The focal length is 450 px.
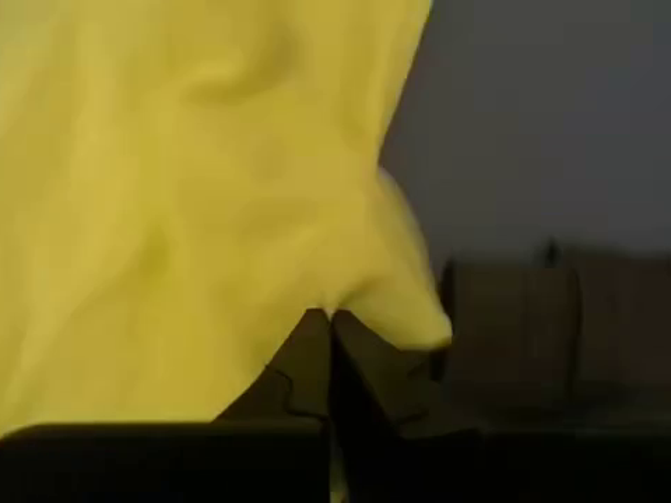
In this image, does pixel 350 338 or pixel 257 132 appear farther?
pixel 257 132

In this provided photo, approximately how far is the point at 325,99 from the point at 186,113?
0.05 metres

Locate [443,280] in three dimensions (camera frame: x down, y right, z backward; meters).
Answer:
(0.010, 0.037, -0.159)

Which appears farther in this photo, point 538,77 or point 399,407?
point 538,77

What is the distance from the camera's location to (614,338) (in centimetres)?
15.0

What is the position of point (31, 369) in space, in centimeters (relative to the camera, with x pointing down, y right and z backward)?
(3.8, -9.9, -13.8)

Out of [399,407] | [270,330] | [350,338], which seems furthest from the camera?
[270,330]

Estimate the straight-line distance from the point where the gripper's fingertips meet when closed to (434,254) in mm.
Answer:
67

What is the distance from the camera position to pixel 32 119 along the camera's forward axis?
15.0 centimetres

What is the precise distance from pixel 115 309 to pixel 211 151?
61mm

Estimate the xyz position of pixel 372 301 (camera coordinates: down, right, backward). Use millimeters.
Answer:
(15, 11, -139)

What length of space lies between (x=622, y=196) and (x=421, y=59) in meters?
0.09

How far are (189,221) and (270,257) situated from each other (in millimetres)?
30

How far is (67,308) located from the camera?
141mm

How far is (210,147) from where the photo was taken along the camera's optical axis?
15.0 cm

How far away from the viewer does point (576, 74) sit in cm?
18.3

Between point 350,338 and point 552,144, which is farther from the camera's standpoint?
point 552,144

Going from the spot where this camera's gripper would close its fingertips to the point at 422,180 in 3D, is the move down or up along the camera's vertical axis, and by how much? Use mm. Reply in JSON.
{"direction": "up", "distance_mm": 46}

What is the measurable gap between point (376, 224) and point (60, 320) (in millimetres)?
107

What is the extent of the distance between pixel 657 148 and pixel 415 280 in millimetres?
114

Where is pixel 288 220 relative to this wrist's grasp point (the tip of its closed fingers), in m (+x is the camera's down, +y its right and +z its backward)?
(-0.030, -0.016, -0.035)

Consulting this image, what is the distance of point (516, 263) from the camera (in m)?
0.17

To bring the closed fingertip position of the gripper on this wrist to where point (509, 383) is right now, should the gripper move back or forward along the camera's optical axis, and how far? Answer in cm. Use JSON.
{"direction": "forward", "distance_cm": 3.3}

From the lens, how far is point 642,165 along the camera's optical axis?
7.06 inches

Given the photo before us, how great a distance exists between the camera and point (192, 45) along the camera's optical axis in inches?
6.14

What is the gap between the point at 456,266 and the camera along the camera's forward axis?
15.6cm

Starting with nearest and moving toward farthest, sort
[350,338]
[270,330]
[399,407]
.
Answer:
[399,407], [350,338], [270,330]
